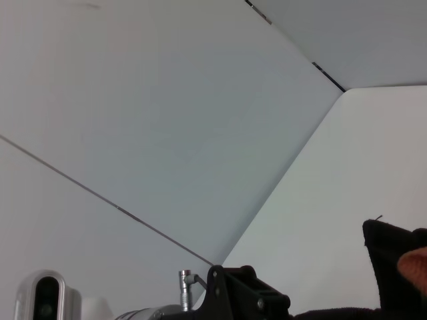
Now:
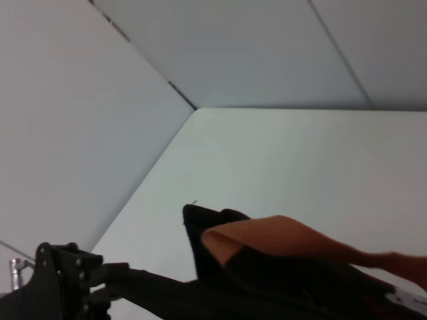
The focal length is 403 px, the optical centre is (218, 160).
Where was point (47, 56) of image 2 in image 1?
[199, 45]
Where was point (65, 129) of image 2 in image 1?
[217, 117]
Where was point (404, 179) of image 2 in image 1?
out of view
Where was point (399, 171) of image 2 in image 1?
out of view
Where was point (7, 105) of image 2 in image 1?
[164, 97]
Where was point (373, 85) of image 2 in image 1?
out of view
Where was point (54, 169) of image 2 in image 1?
[207, 158]
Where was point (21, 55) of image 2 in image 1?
[176, 46]
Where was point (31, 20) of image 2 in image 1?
[184, 9]
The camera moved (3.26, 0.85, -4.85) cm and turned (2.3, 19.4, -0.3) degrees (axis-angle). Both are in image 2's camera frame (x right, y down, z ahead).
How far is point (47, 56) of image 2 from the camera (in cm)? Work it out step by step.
Match in image 1: (199, 45)
Lens distortion: small
Corrected for the turn = (199, 45) rotated by (-2.3, -19.4, 0.3) degrees = (56, 54)
Disparity in x = 56 - 47 = 9 px, too small to triangulate
Estimated depth ≈ 67.2 cm
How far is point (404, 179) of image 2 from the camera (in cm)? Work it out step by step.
Match in image 1: out of view, so can't triangulate
Estimated depth ≈ 41.6 cm
